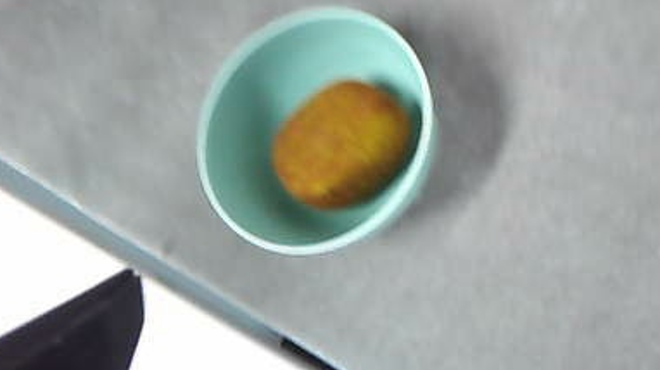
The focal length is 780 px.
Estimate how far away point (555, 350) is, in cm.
35.6
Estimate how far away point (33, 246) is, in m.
0.464
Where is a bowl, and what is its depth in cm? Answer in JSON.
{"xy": [306, 51], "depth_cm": 40.6}
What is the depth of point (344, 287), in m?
0.398
